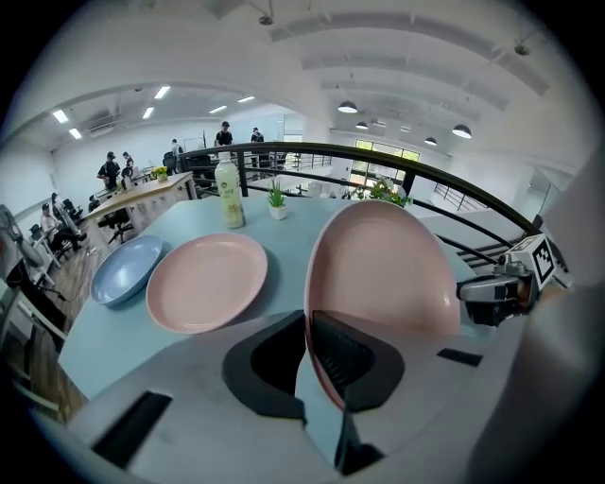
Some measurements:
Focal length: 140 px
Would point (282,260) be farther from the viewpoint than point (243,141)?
no
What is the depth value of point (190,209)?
approximately 51.4 centimeters
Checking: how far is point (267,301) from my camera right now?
approximately 23.8 centimeters
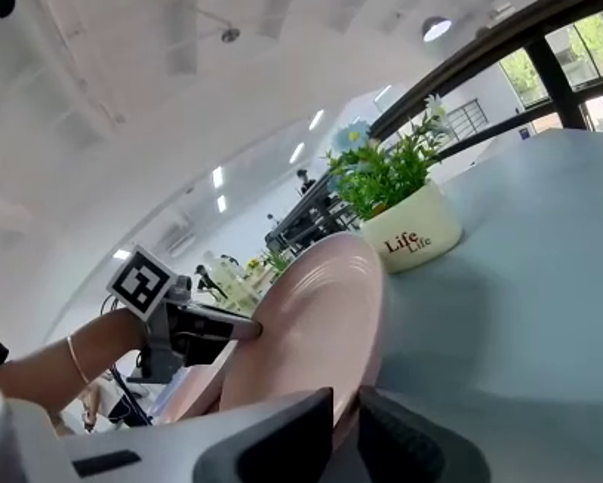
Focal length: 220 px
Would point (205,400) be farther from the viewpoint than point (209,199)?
no
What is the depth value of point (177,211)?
approximately 513.5 centimeters
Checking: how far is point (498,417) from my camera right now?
approximately 6.1 centimeters
